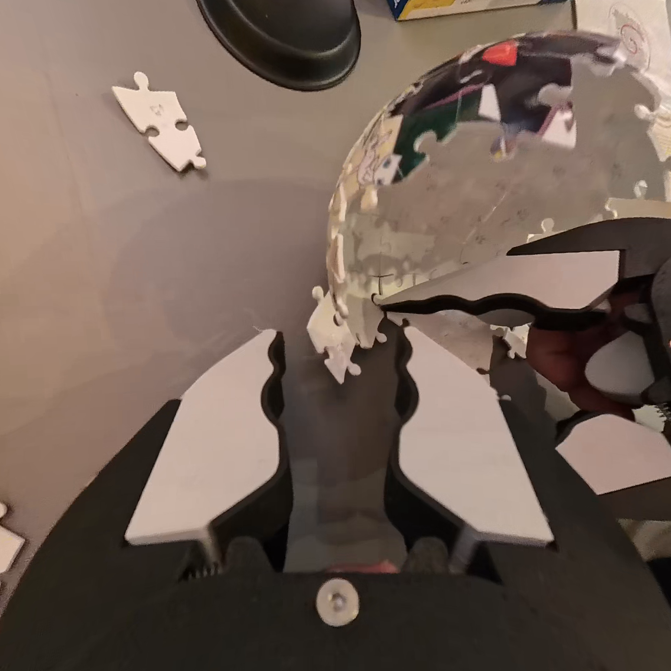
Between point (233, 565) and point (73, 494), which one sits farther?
point (73, 494)

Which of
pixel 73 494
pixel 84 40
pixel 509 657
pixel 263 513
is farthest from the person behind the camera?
pixel 84 40

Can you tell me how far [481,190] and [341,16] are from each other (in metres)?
0.13

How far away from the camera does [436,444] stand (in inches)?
3.00

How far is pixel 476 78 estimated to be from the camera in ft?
0.32

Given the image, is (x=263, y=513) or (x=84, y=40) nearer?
(x=263, y=513)

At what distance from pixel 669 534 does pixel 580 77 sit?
364 mm

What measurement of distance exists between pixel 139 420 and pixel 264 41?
18.9cm

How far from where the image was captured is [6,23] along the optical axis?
152mm

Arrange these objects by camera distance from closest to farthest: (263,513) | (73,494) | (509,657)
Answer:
1. (509,657)
2. (263,513)
3. (73,494)

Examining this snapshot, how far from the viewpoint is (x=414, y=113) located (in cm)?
10.3

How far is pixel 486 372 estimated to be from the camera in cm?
21.1

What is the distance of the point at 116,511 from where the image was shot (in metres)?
0.06

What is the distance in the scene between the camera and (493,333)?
0.22 metres

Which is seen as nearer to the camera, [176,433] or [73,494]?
[176,433]

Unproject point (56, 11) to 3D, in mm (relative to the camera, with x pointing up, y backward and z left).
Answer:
(136, -160, 118)

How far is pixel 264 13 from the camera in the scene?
0.603 feet

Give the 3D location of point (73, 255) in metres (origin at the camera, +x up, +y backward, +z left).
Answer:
(0.032, -0.147, 0.107)

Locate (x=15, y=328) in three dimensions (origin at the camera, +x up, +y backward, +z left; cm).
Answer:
(0.2, -13.5, 12.2)

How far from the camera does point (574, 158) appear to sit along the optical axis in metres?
0.14

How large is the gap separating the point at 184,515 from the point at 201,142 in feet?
0.56

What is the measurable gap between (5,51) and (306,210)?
0.434 feet

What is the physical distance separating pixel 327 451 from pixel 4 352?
0.449 feet
